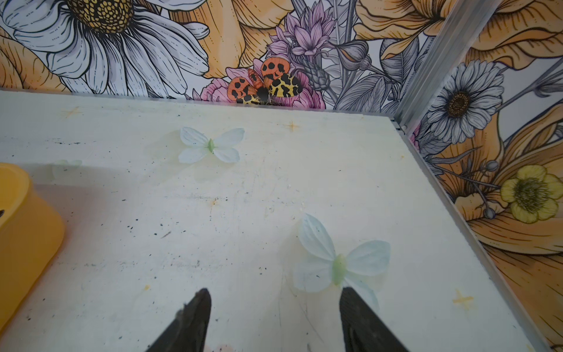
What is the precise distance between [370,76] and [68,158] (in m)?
0.509

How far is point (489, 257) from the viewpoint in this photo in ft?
0.929

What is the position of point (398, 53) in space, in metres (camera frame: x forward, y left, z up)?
(0.359, -0.222, 0.222)

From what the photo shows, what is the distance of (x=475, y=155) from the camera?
0.999ft

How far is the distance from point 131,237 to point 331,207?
8.91 inches

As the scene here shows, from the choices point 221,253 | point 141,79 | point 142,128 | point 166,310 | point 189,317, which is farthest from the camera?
point 141,79

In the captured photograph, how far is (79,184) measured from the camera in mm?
242

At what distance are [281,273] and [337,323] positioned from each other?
6.3 cm

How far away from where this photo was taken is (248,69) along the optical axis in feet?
1.240

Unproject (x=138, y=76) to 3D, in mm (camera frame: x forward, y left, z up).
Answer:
(384, 270, 196)

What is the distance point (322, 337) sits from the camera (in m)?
0.168

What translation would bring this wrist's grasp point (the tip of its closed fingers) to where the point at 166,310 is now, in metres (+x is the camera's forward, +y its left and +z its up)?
(0.077, 0.095, -0.053)

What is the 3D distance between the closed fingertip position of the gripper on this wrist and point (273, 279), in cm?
10.6

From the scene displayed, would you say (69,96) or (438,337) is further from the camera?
(69,96)

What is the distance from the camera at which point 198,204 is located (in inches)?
9.39

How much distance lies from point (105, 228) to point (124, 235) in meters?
0.024

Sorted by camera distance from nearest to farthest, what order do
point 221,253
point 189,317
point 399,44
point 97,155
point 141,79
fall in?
point 189,317 < point 221,253 < point 97,155 < point 399,44 < point 141,79

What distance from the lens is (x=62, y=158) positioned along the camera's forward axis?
10.44 inches

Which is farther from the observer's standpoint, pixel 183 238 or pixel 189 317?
pixel 183 238

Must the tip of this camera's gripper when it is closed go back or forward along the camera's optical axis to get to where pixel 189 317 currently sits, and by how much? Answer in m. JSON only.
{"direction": "back", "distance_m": 0.021}

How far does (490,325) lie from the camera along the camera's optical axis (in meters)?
0.184

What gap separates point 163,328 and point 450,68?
52.7cm

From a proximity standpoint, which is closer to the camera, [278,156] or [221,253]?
[221,253]

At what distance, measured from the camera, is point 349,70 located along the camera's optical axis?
0.383 m

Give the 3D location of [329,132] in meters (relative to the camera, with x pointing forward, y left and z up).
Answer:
(0.343, -0.091, 0.083)

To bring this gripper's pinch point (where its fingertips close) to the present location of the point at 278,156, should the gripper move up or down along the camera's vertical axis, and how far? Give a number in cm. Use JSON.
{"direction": "up", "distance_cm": 8.8}

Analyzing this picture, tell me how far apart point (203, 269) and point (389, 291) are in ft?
0.605
